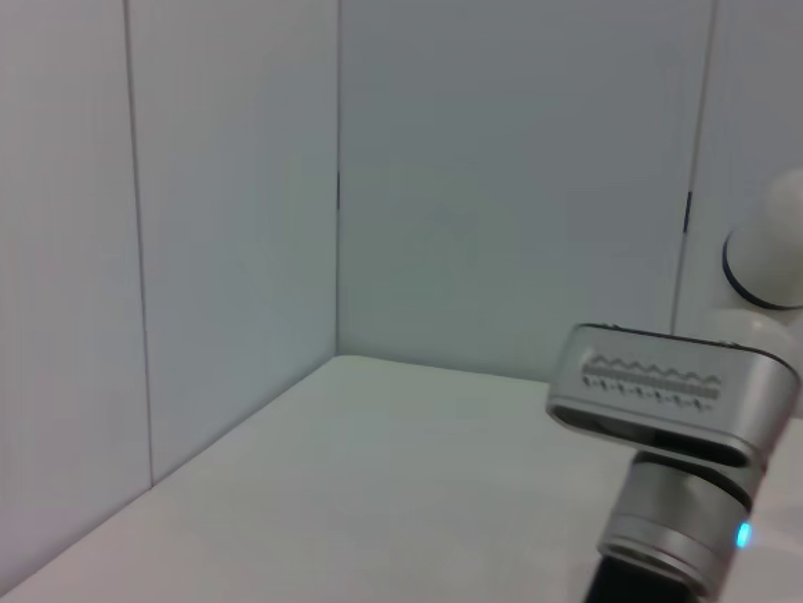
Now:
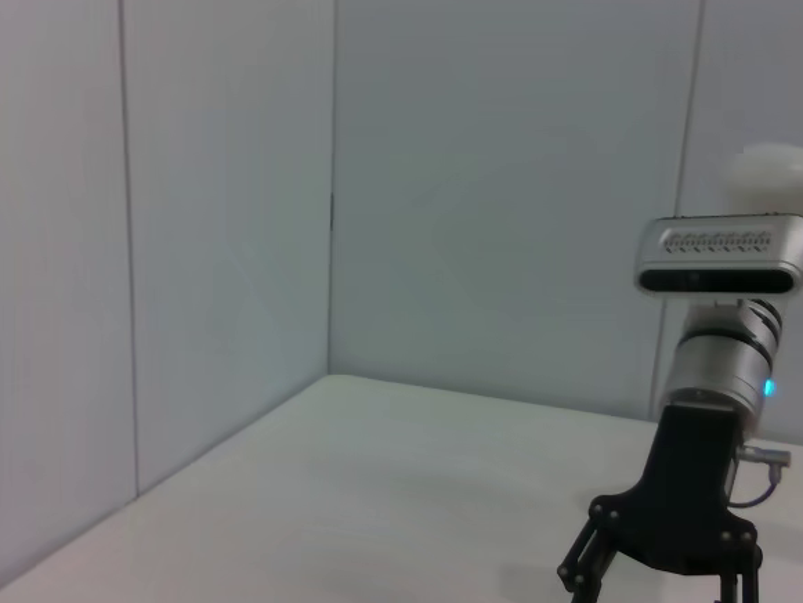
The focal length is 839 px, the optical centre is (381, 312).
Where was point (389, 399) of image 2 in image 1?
[398, 379]
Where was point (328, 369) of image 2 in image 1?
[336, 348]
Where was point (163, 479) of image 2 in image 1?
[177, 467]
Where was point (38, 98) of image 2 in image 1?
[42, 82]
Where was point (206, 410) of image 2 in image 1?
[217, 396]
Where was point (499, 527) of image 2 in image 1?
[519, 510]
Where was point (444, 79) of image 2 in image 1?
[450, 52]
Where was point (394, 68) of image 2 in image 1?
[399, 42]
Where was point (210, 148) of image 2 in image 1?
[216, 129]
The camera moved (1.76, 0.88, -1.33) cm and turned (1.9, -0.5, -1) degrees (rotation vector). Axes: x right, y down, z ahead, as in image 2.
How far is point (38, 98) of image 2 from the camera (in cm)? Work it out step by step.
In image 1: (42, 82)
Lens distortion: small
Corrected for the turn = (42, 82) rotated by (-1.9, 0.5, 1) degrees = (57, 107)
Parallax in x = 57 − 38 = 19 px
Pixels from centre = 57 − 381 = -324 px
Depth = (focal length × move right − pixels from centre × move ahead) / parallax = (839 × 1.76 − (-324) × (-1.33)) / 19 = (1476.64 − 430.92) / 19 = 1045.72 / 19 = 55.0 cm
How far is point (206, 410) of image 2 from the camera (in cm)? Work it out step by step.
In image 1: (217, 396)
Lens distortion: small
Corrected for the turn = (217, 396) rotated by (-1.9, 0.5, 1) degrees = (222, 421)
Parallax in x = 222 − 206 = 16 px
Pixels from centre = 222 − 381 = -159 px
Depth = (focal length × move right − pixels from centre × move ahead) / parallax = (839 × 1.76 − (-159) × (-1.33)) / 16 = (1476.64 − 211.47) / 16 = 1265.17 / 16 = 79.1 cm
